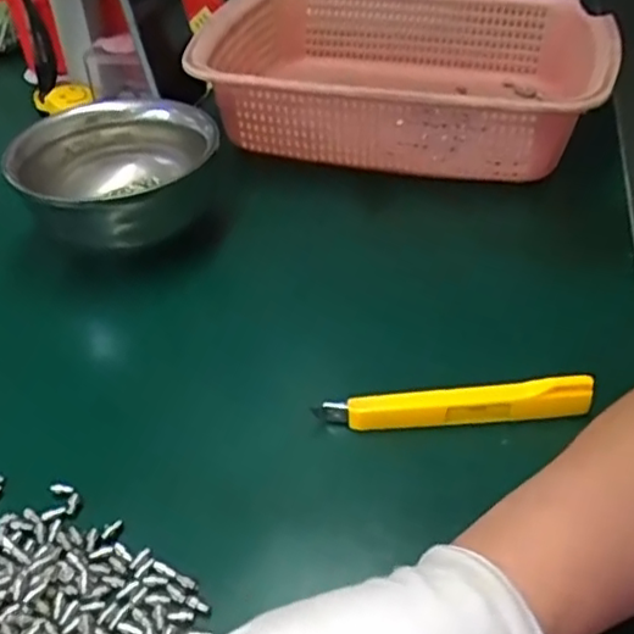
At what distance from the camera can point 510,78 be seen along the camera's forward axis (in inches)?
24.75

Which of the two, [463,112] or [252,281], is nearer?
[463,112]

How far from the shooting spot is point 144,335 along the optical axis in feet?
2.221

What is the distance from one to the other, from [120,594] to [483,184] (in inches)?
13.98

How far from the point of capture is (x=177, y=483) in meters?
0.744

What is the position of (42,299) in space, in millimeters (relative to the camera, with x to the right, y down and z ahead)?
(-277, -18, 734)

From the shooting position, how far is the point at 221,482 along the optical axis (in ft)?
2.427

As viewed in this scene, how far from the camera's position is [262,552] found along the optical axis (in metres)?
0.763

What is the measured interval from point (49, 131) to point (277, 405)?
339 millimetres

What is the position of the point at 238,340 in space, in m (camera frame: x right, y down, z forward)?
(-0.070, 0.021, 0.652)

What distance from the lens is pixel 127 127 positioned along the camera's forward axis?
1.555ft

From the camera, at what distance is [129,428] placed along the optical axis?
28.75 inches

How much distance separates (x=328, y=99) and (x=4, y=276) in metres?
0.419

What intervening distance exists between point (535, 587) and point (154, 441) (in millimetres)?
561

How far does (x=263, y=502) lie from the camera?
746 millimetres

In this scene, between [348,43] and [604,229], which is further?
[348,43]

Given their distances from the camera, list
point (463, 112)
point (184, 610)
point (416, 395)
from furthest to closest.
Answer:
point (463, 112) > point (416, 395) > point (184, 610)

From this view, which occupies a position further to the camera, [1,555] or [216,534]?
[216,534]

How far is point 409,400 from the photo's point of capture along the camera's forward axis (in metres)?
0.342

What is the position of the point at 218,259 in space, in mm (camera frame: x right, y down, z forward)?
(-80, -47, 592)

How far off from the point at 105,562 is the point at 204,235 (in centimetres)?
32.3

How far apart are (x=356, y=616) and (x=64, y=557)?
0.155 m

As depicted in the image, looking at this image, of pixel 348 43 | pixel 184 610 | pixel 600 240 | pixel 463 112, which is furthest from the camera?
pixel 348 43
